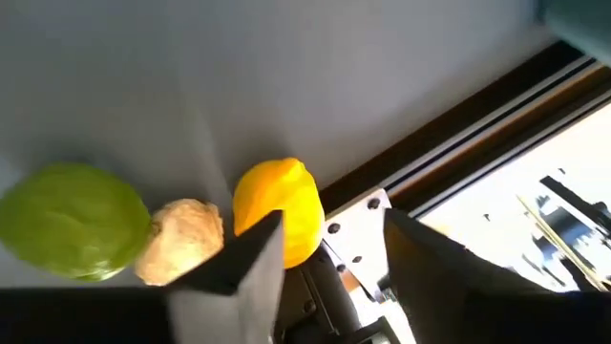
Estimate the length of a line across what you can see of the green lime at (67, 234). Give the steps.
True size ≈ 4.3 cm
Endpoints: (53, 273), (93, 168)
Size in the image = √((93 − 53)² + (273 − 168)²) = 112 px
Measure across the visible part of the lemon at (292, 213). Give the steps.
True size ≈ 5.0 cm
Endpoints: (241, 179), (321, 233)
Size in the image = √((321 − 241)² + (233 − 179)²) = 97 px
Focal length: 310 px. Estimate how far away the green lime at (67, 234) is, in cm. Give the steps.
Depth = focal length × true size ÷ size in the image = 310 × 4.3 ÷ 112 = 11.9 cm
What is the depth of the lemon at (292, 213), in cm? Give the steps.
Depth = focal length × true size ÷ size in the image = 310 × 5.0 ÷ 97 = 16.0 cm
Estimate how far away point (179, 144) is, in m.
0.148
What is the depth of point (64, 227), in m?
0.116
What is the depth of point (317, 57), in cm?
14.6
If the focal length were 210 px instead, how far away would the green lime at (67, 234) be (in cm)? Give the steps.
Depth = focal length × true size ÷ size in the image = 210 × 4.3 ÷ 112 = 8.1 cm
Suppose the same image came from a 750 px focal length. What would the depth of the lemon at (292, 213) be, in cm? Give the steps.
Depth = focal length × true size ÷ size in the image = 750 × 5.0 ÷ 97 = 38.7 cm
